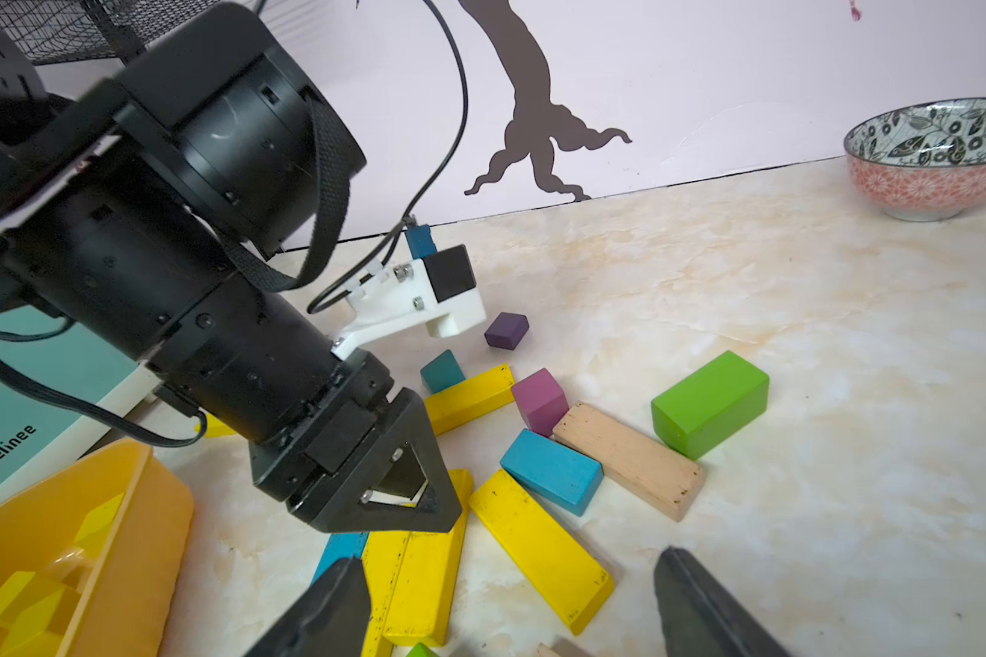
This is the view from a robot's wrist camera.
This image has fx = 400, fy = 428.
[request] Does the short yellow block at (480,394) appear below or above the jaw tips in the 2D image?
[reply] Above.
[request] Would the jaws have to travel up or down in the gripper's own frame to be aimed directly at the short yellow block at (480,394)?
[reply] Down.
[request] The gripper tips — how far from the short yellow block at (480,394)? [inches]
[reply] Approximately 8.8 in.
